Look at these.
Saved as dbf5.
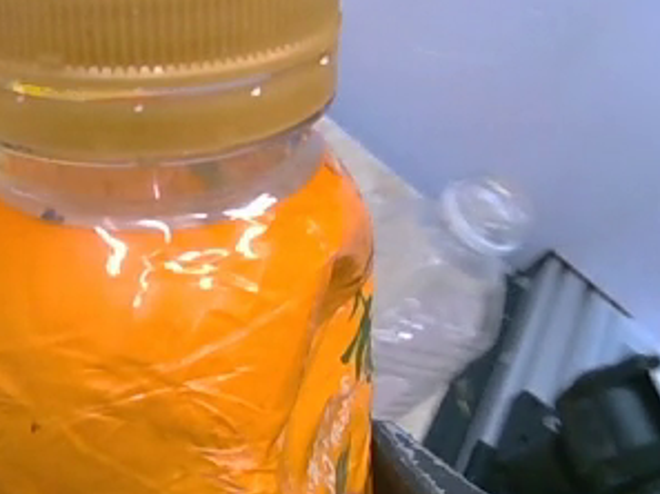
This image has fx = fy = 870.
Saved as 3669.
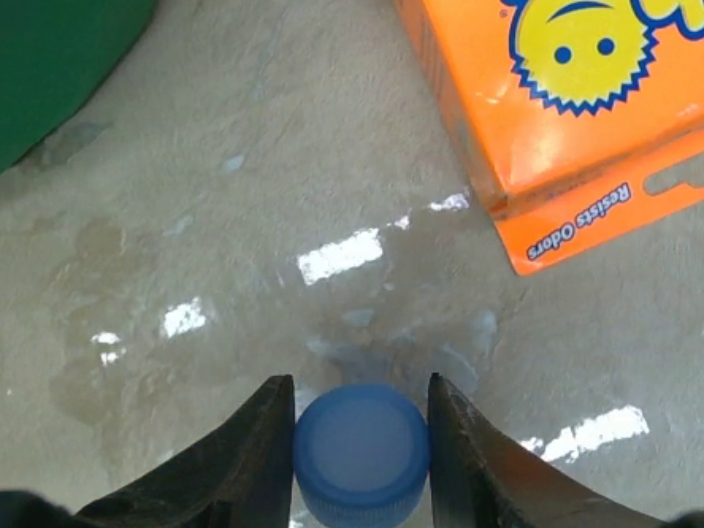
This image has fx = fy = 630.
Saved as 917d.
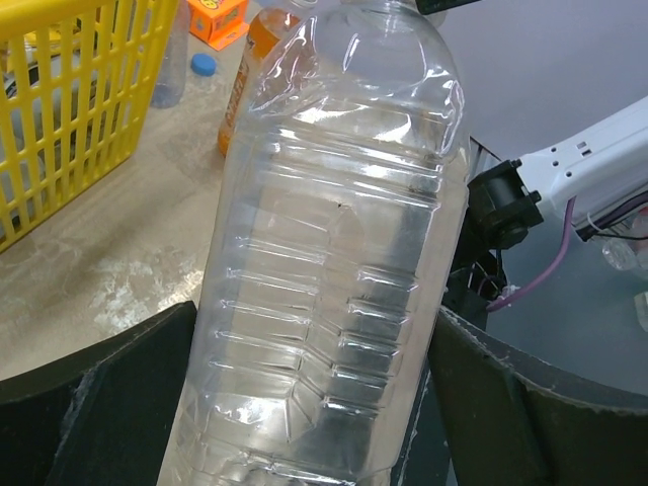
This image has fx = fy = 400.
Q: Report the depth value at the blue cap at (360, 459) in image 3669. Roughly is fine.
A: 12 centimetres
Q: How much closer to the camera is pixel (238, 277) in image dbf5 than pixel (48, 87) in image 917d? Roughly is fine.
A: 16 centimetres
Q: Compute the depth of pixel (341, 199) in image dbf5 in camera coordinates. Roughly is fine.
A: 9 centimetres
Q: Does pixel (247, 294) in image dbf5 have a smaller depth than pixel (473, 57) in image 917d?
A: Yes
